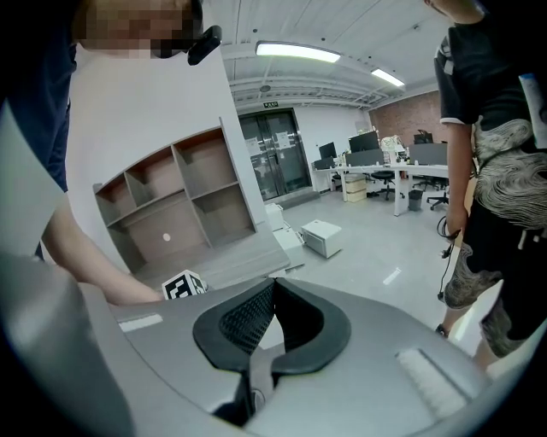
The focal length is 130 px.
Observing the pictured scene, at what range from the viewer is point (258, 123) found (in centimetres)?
301.7

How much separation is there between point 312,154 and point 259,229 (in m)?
3.62

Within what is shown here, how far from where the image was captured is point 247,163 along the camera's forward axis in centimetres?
68.4

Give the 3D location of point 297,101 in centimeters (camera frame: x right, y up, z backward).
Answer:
(52.5, 292.7, -268.7)

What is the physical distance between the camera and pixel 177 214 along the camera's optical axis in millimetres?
628

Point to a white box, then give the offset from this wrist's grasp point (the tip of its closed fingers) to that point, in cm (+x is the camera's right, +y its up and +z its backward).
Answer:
(325,238), offset (48.2, -17.6, -110.6)

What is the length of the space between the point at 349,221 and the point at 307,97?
3368mm

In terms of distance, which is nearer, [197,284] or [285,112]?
[197,284]

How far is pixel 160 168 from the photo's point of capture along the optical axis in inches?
21.53

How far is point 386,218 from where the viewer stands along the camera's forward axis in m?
1.64

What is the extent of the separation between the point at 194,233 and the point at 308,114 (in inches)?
167.28

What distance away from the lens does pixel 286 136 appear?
3.29m

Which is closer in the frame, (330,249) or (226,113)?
(226,113)

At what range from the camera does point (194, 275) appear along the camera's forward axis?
0.767 feet

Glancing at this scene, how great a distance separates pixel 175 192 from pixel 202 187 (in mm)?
143

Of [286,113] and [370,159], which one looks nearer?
[370,159]

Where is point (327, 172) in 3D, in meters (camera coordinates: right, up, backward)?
(1.567, 1.303, -3.717)

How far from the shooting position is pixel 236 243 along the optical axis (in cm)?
59.7
